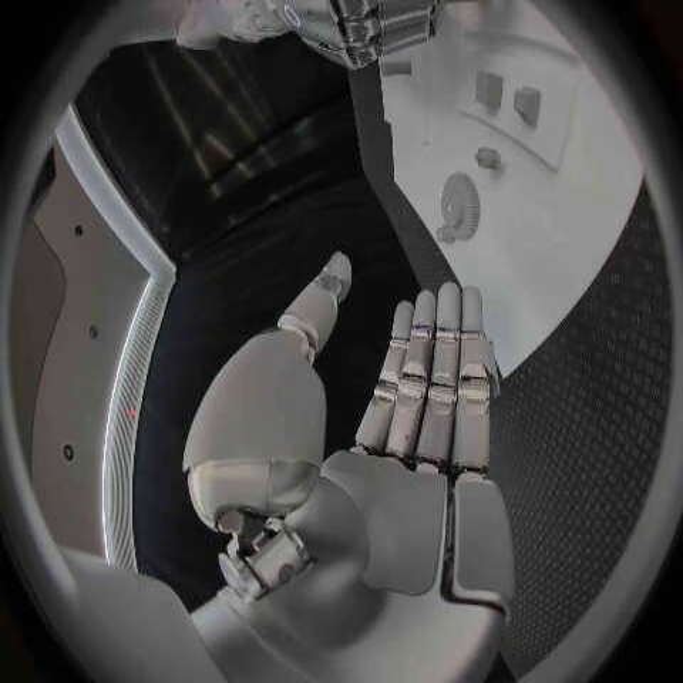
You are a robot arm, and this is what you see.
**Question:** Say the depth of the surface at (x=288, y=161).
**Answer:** Somewhere near 106.0 cm.

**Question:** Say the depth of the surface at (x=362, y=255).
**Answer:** Somewhere near 93.5 cm.

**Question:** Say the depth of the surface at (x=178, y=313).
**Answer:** Somewhere near 114.0 cm.

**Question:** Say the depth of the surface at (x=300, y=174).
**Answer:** Somewhere near 114.6 cm.

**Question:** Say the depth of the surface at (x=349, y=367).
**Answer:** Somewhere near 68.4 cm.

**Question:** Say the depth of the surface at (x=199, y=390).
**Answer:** Somewhere near 85.2 cm.

